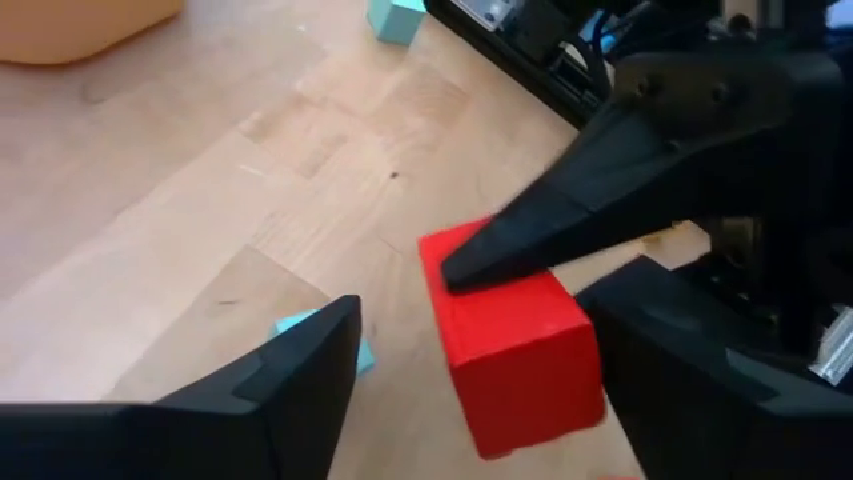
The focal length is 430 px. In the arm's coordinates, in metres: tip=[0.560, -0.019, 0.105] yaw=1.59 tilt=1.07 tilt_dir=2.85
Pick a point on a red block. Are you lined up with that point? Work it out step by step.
Red block: at (516, 331)
Spot straight below the gripper: (470, 319)
Offset right in the picture ≈ -0.004 m
Offset up in the picture ≈ -0.013 m
Picture right, in the arm's axes = (cos(yaw), sin(yaw)) = (cos(1.59), sin(1.59)) = (-0.019, 1.000)
Picture up, in the arm's axes = (-sin(yaw), cos(yaw)) = (-1.000, -0.019)
Move = offset right × picture right + offset up × picture up = -0.004 × (-0.019, 1.000) + (-0.013) × (-1.000, -0.019) = (0.013, -0.004) m
Target = tip + move = (0.560, -0.019) + (0.013, -0.004) = (0.573, -0.023) m
Length of the move = √(0.013² + (-0.004)²) = 0.014 m
Lined up (within 0.02 m)? 0.014 < 0.02, so yes
